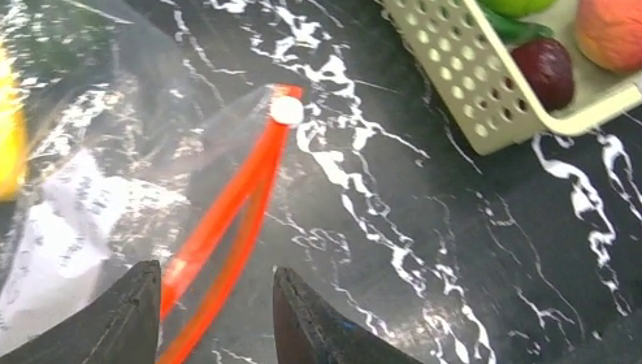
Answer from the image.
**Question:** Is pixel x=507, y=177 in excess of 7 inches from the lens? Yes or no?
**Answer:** yes

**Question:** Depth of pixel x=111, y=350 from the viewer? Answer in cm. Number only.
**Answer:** 8

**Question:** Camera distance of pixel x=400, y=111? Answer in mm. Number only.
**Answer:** 410

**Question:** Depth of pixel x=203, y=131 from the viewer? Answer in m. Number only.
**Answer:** 0.37

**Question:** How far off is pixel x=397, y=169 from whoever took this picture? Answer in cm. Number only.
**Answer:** 40

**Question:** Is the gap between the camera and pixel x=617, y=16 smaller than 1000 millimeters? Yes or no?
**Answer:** yes

